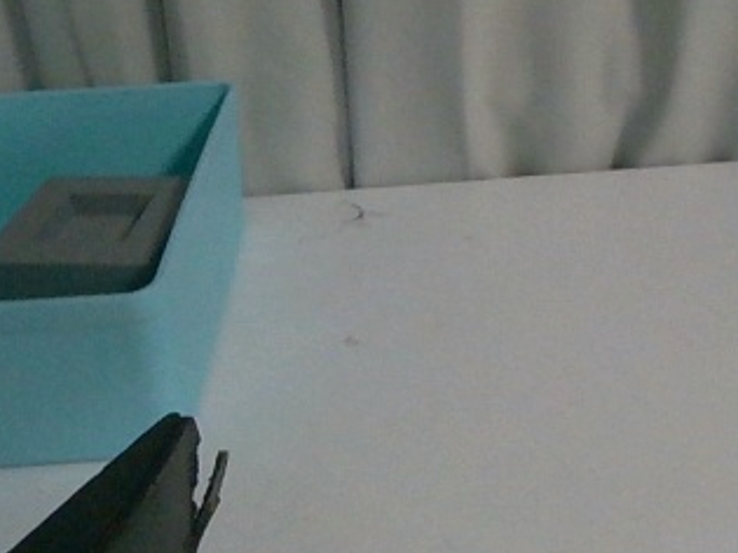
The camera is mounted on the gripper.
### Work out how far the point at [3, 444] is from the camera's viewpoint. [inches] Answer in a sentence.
The range from the camera to the point at [3, 444] is 18.8 in.

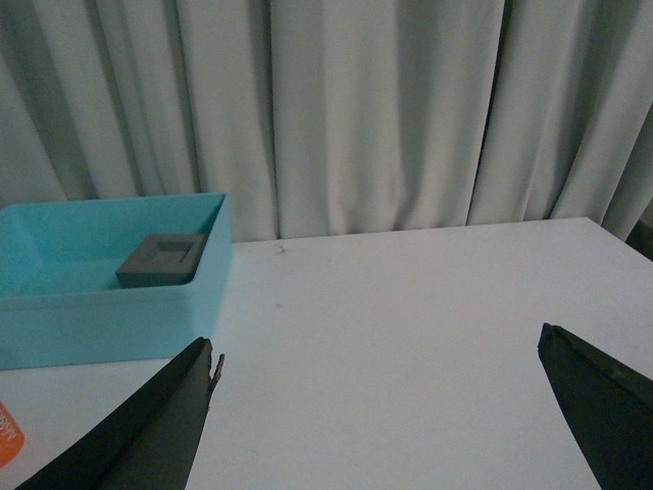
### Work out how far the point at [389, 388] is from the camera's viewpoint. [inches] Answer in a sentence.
The range from the camera to the point at [389, 388] is 16.7 in.

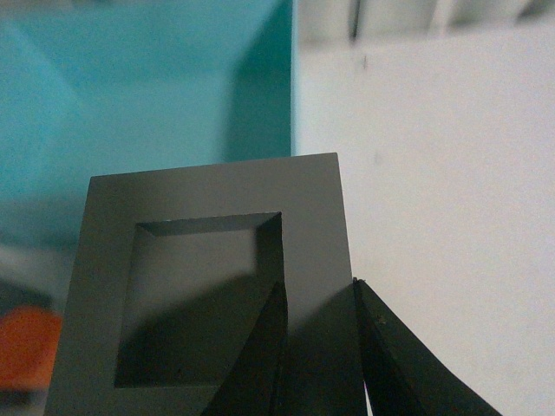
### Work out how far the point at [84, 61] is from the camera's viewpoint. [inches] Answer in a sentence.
The range from the camera to the point at [84, 61] is 16.0 in.

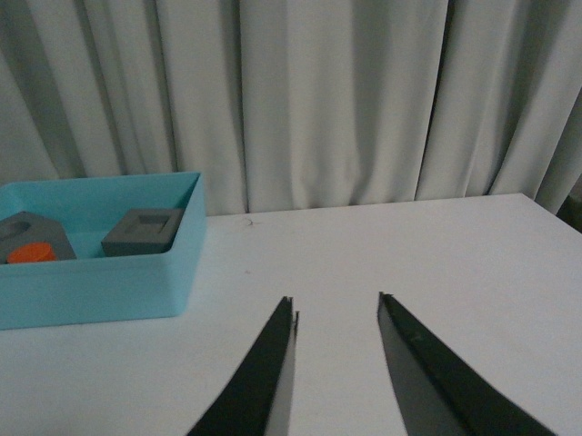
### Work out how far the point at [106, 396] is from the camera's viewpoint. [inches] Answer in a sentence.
The range from the camera to the point at [106, 396] is 14.6 in.

